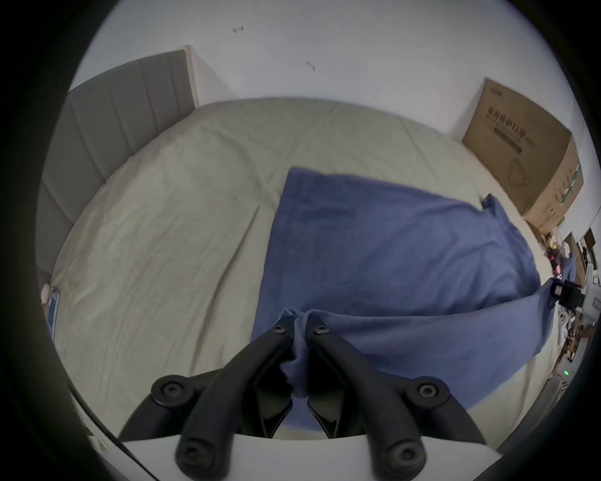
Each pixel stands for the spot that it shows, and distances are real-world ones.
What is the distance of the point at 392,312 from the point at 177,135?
0.667 m

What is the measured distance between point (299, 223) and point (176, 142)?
0.449 meters

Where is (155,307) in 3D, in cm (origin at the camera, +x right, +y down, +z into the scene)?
(-15.4, 7.0, 13.8)

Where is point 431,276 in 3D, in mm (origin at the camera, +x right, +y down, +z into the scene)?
(154, 42, 170)

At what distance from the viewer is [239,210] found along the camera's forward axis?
8.46 inches

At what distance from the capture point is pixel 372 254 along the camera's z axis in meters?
0.183

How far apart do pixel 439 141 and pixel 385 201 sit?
62.1 cm

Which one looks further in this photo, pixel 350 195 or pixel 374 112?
pixel 374 112

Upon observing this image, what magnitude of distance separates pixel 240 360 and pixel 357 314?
0.117m

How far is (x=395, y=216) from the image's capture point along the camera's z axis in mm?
216

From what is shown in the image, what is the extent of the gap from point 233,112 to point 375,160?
1.698 feet

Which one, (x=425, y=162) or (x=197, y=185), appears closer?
(x=197, y=185)

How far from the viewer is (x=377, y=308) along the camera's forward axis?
0.151 meters

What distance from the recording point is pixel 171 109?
0.477 metres

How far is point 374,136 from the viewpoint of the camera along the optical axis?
0.388 m

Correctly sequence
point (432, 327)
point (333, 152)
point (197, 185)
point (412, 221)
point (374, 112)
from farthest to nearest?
point (374, 112) > point (333, 152) > point (197, 185) > point (412, 221) > point (432, 327)

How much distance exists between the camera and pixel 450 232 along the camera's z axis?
0.677 feet

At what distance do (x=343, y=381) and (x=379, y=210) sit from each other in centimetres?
21.1

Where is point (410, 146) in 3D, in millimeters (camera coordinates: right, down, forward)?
(306, -264, 388)

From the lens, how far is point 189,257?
174mm

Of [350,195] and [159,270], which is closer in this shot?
[159,270]

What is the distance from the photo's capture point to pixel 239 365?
0.058 m

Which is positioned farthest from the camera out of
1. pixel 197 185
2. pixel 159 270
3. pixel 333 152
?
pixel 333 152
